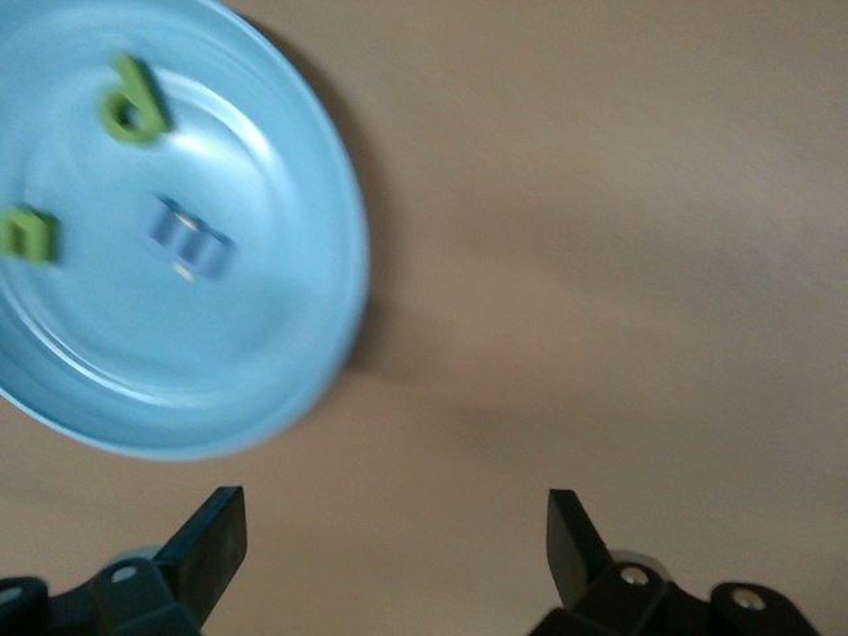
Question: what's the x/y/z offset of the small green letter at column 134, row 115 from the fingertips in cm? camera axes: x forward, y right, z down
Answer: (5.1, -11.4, -15.0)

